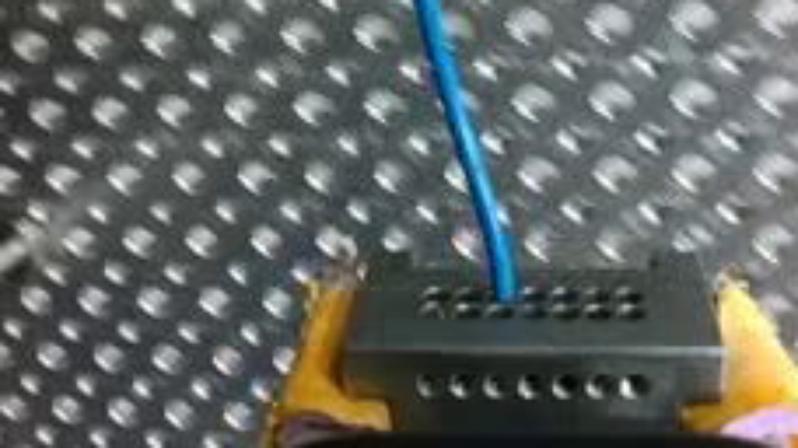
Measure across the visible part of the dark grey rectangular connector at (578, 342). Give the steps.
True span: about 4.0 cm
Edges: (347, 345), (718, 341)
Span in pixels = sqrt((718 - 347)^2 + (345 - 341)^2) = 371 px
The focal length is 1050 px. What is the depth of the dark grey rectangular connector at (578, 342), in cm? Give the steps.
Distance = focal length * true span / span in pixels = 1050 * 4.0 / 371 = 11.3 cm
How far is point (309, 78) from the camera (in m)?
0.277
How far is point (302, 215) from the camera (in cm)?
29.5
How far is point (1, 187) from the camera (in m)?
0.313
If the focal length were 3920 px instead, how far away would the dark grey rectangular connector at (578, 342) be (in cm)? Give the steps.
Distance = focal length * true span / span in pixels = 3920 * 4.0 / 371 = 42.3 cm
